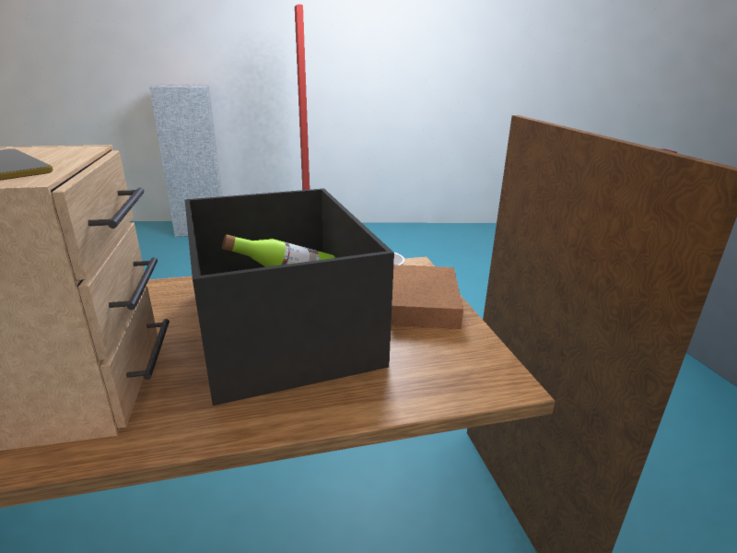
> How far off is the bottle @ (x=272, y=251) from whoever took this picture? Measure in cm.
94.3 centimetres
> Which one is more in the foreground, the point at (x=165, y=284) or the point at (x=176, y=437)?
the point at (x=176, y=437)
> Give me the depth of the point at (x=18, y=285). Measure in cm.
55.8 centimetres
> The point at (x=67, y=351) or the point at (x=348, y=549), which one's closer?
the point at (x=67, y=351)
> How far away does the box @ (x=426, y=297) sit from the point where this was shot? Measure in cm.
97.6 centimetres
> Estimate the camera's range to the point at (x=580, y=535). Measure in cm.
105.9 centimetres
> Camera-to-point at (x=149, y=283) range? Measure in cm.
111.3 centimetres
